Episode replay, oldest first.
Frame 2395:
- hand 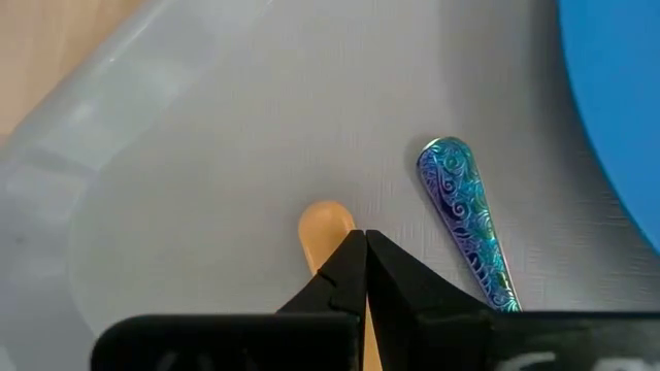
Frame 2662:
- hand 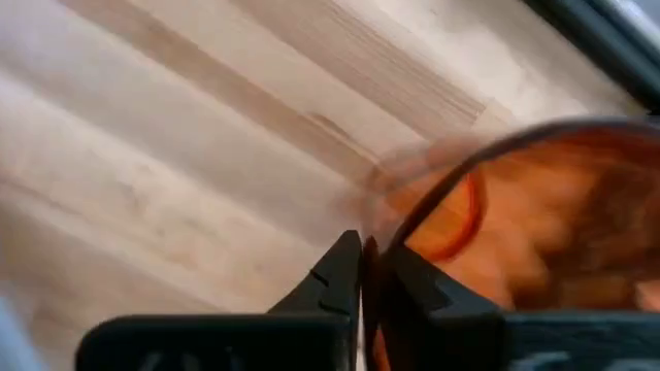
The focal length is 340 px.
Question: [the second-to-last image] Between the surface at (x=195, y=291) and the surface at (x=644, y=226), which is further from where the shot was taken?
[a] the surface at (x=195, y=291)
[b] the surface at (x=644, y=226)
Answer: a

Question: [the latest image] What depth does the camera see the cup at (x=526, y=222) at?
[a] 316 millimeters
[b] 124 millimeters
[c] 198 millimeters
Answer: c

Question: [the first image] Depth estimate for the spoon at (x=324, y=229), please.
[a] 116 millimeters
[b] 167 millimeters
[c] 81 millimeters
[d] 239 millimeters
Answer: a

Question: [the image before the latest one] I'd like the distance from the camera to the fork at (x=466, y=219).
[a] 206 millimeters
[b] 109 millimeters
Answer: b

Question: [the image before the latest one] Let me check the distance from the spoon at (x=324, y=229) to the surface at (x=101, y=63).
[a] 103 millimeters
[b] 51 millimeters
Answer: a

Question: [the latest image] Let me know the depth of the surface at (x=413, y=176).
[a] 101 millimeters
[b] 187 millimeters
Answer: b

